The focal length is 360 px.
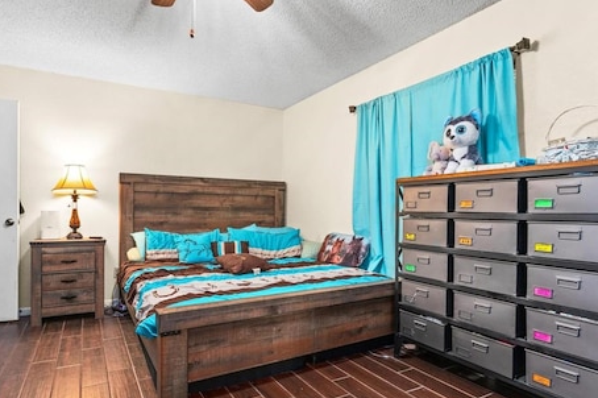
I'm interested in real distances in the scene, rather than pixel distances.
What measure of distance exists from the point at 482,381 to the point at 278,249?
218cm

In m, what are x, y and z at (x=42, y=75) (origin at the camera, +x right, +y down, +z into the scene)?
(-2.62, -1.25, 3.42)

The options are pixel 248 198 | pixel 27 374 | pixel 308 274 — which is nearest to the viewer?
pixel 27 374

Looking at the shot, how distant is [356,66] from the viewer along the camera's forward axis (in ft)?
11.9

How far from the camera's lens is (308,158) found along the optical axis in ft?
14.7

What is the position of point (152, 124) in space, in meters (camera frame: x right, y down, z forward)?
(-1.71, -0.85, 3.99)

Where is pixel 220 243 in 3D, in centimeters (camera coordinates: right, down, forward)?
(-86, 48, 372)

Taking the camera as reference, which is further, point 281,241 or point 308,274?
point 281,241

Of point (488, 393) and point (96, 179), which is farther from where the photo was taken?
point (96, 179)

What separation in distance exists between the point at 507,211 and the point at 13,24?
3.62 meters

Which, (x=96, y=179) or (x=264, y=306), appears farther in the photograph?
(x=96, y=179)

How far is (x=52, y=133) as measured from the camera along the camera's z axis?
3459 millimetres

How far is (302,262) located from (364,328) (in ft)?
3.41

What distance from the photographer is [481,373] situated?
7.33 ft

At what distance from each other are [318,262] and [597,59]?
2.45 meters

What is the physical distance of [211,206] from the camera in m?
4.25

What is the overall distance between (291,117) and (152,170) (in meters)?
1.94

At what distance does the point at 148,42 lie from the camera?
9.62 feet

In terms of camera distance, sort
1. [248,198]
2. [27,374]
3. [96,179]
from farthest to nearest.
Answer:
1. [248,198]
2. [96,179]
3. [27,374]

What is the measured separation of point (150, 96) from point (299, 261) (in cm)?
253

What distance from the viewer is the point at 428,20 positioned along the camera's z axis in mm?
2822

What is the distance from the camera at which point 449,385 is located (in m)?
2.24

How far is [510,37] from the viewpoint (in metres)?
2.60
